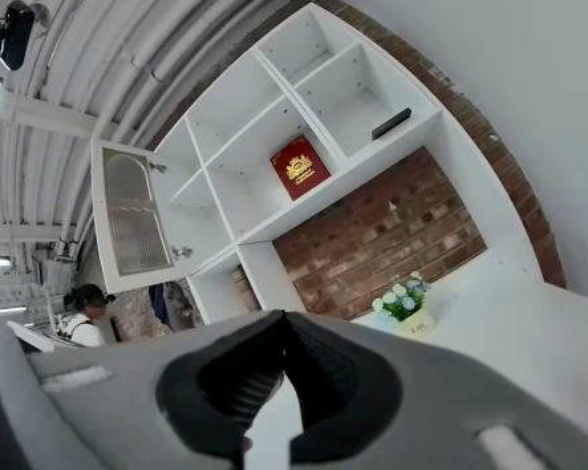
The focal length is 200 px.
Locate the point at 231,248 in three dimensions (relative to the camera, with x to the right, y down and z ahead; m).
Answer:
(-0.212, 0.049, 0.665)

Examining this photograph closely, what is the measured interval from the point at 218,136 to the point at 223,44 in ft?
2.769

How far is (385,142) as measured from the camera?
0.467 m

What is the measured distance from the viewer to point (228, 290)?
2.927 feet

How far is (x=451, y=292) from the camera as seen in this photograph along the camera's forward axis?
60.7 centimetres

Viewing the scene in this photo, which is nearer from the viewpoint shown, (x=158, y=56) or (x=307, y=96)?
(x=307, y=96)

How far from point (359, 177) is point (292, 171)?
284 millimetres

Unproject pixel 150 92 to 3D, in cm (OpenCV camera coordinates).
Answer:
(-98.8, -97.7, 99.2)

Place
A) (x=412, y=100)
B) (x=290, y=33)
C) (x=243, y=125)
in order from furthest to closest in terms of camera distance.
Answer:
(x=243, y=125) > (x=290, y=33) > (x=412, y=100)

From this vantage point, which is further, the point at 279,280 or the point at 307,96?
the point at 279,280

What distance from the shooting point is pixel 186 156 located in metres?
0.971

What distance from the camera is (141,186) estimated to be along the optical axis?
2.404ft

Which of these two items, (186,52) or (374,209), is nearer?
(374,209)

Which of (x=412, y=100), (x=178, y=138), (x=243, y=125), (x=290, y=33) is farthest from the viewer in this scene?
(x=243, y=125)

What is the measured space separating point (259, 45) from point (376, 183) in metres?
0.740

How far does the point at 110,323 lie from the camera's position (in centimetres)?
188.0

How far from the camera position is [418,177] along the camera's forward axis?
70.3 cm

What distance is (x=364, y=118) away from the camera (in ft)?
2.307

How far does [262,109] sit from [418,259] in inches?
39.97

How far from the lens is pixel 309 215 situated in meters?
0.778

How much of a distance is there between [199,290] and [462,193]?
1.035 metres

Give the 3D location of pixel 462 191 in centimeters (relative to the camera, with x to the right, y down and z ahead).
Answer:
(56.6, -13.1, 55.9)

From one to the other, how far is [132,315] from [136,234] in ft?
5.617
